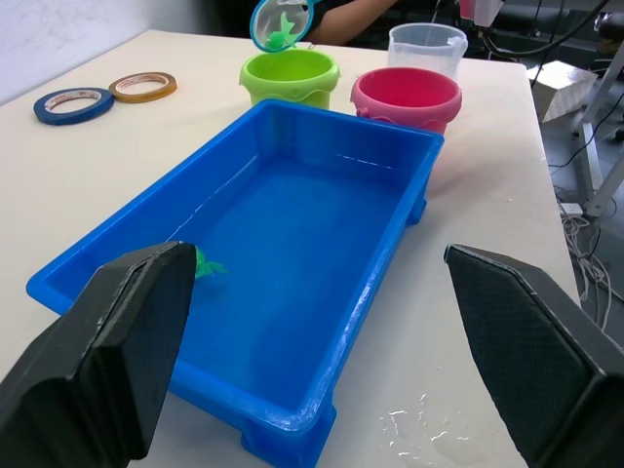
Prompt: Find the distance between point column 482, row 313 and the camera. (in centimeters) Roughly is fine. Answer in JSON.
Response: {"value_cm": 8}

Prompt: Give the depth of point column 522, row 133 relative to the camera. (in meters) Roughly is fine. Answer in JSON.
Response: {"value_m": 0.46}

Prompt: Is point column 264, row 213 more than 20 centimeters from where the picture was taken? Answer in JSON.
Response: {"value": true}

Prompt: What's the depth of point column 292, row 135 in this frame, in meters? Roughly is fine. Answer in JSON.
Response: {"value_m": 0.38}

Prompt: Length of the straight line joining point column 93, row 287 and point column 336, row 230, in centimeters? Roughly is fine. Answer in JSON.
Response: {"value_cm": 26}

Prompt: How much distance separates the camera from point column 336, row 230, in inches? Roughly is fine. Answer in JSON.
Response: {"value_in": 13}

